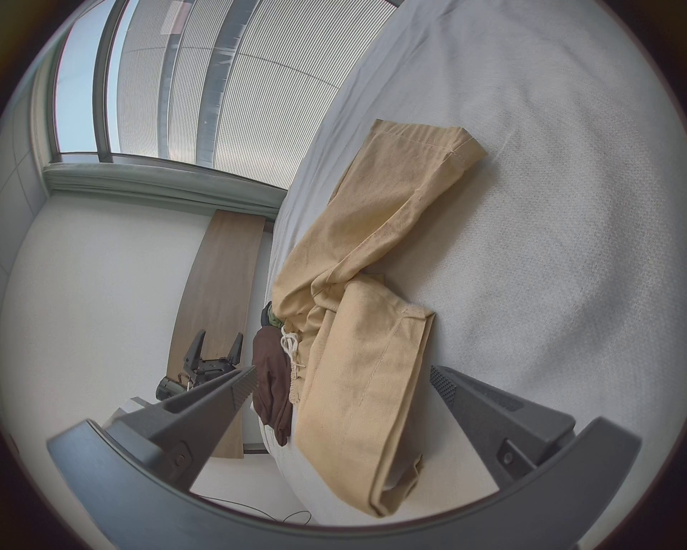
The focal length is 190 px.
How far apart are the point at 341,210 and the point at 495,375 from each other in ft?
0.67

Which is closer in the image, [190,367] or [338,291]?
[338,291]

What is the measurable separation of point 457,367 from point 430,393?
0.03m

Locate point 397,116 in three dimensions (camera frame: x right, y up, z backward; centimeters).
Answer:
(7.5, 21.8, -19.9)

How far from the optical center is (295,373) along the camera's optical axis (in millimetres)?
334

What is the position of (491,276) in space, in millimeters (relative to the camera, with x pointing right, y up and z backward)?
(89, -1, -93)

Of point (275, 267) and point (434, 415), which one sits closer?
point (434, 415)

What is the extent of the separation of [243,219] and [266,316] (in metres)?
0.99

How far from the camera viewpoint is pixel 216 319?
86.1cm

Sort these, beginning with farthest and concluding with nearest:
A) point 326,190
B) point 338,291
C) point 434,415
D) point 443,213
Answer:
1. point 326,190
2. point 338,291
3. point 443,213
4. point 434,415

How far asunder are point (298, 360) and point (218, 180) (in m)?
1.25

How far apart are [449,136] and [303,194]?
583 mm

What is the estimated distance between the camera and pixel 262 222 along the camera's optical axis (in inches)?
50.63

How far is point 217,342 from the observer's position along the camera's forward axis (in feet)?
2.66

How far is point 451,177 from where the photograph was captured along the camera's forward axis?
3.90 inches

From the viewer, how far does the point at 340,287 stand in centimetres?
20.5

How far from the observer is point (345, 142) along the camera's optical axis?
0.36 meters

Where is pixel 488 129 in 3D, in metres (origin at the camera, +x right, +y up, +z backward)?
(0.109, 0.109, -0.092)

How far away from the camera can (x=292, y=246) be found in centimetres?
59.1

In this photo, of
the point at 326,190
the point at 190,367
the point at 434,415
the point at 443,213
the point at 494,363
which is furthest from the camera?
the point at 326,190

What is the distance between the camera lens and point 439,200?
132mm

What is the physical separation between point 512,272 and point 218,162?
1518 millimetres

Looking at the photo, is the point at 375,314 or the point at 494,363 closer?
the point at 494,363
